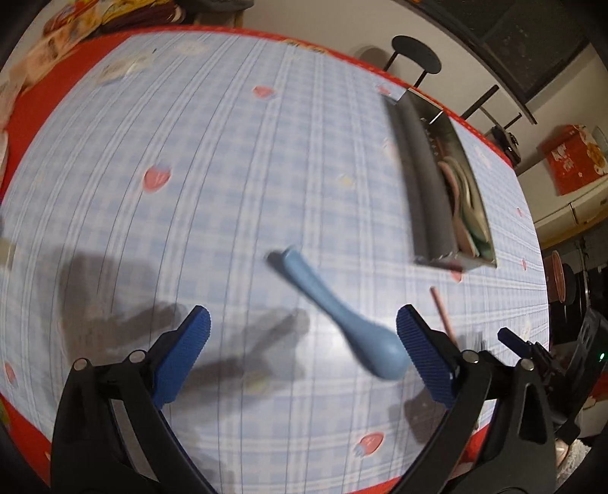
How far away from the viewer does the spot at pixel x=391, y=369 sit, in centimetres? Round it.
About 16 centimetres.

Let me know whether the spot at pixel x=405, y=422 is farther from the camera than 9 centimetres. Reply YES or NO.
YES.

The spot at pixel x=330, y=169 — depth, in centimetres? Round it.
About 22 centimetres.

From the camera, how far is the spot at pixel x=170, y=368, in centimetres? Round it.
About 7 centimetres.

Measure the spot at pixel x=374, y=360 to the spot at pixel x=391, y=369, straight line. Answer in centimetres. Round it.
About 2 centimetres.

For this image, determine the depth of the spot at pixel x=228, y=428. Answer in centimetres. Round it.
About 12 centimetres.

